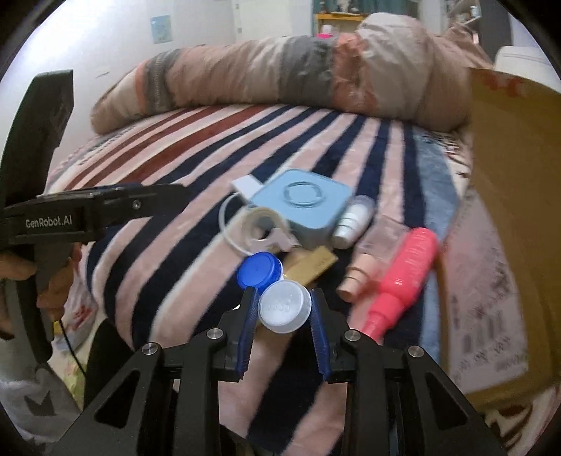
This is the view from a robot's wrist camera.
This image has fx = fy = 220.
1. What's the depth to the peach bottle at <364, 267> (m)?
0.154 m
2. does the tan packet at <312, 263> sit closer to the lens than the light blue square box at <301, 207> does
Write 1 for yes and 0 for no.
1
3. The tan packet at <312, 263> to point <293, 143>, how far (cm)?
25.8 cm
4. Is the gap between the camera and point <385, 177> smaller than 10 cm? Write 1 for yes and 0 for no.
0
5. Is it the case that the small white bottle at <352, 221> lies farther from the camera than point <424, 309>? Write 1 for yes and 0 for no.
1
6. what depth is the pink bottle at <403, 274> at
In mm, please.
141 mm
